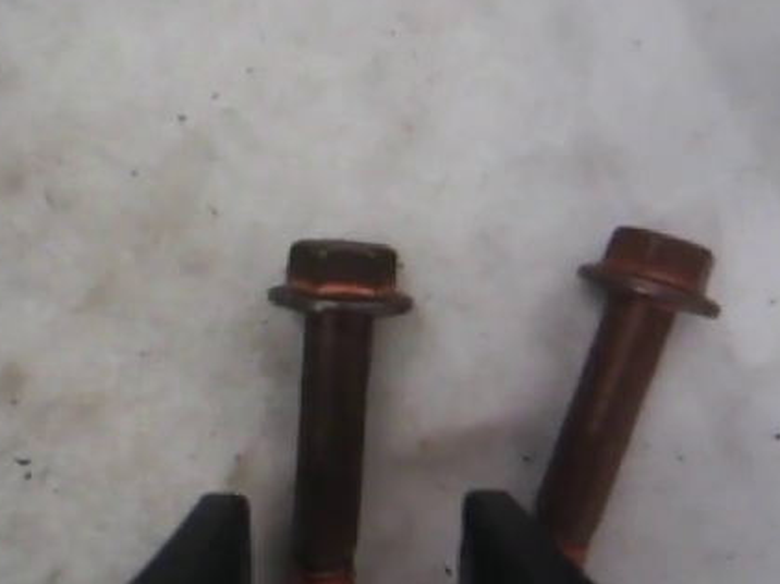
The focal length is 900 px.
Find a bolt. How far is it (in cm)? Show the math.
Pixel: (655, 274)
Endpoints: (538, 495), (678, 238)
Span in the image = sqrt((678 - 538)^2 + (495 - 238)^2) = 293 px
Real span: about 4.4 cm
Depth = focal length * real span / span in the image = 900 * 4.4 / 293 = 13.5 cm
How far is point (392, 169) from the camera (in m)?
0.138
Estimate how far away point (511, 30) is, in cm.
13.9
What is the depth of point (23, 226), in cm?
13.2
